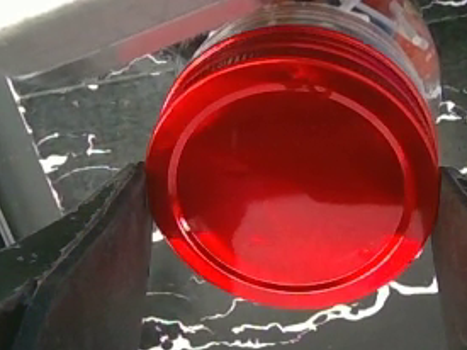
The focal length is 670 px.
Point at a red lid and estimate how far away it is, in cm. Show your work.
Pixel: (292, 162)
Opposite edges: (146, 166), (437, 166)
Size in the image = 437 - 146 = 291 px
Real size ≈ 6.0 cm
Depth = focal length · real size / size in the image = 670 · 6.0 / 291 = 13.8 cm
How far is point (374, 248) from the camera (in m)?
0.144
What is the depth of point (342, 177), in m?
0.138
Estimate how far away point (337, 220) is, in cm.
14.2
